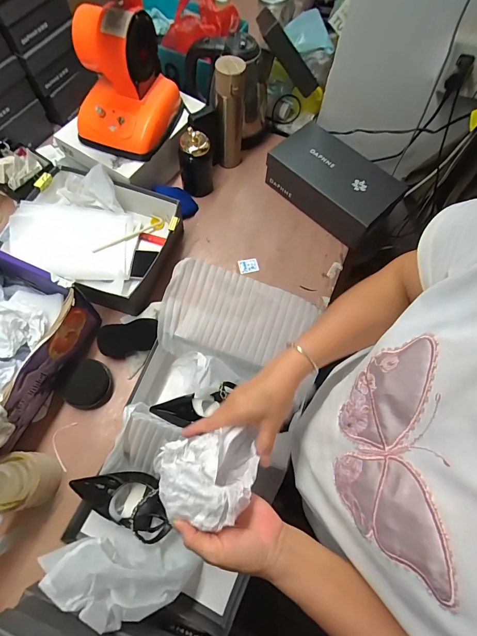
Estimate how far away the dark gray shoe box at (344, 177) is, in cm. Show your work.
Edge pixels: (279, 143), (376, 218)
Actual size ≈ 30.5 cm
Size in the image = √((376 − 279)² + (218 − 143)²) = 123 px
Focal length ≈ 330 px
Depth = focal length × actual size ÷ size in the image = 330 × 30.5 ÷ 123 = 81.8 cm
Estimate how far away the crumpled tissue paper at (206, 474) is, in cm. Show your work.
Edge pixels: (153, 468), (257, 468)
Actual size ≈ 11.7 cm
Size in the image = 257 − 153 = 104 px
Depth = focal length × actual size ÷ size in the image = 330 × 11.7 ÷ 104 = 37.1 cm
